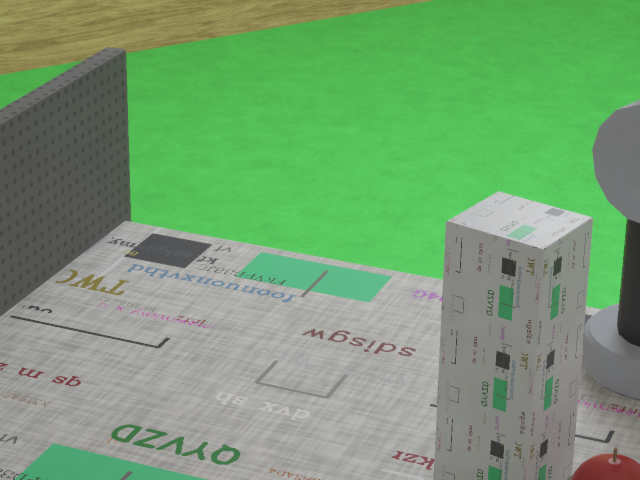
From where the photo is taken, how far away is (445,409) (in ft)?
4.263

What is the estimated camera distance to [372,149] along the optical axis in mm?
3915

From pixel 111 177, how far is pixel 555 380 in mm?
596

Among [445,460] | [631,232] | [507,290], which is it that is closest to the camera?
[507,290]

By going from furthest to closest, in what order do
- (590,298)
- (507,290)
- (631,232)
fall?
(590,298) → (631,232) → (507,290)

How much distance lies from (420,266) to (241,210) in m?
0.427

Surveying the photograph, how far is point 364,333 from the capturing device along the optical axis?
1.546m

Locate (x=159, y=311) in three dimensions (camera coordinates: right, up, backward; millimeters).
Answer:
(-140, -63, -1579)

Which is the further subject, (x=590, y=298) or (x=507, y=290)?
(x=590, y=298)

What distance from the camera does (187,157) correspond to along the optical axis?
385.5 centimetres

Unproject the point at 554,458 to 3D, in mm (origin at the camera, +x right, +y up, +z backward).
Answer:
(170, -158, -1305)

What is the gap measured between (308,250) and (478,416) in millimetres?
2149

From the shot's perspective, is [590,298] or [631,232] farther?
[590,298]

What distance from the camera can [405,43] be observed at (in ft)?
15.095

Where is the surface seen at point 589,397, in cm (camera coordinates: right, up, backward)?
(21.6, -12.6, -144.9)

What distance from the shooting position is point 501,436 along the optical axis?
1276 millimetres

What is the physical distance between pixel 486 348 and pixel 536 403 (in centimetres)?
5.1

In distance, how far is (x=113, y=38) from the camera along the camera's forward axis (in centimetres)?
446.1

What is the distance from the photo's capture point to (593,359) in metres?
1.464

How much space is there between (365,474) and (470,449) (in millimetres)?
87

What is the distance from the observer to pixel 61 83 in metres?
1.608

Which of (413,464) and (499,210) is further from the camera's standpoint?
(413,464)

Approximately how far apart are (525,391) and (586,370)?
0.242 m
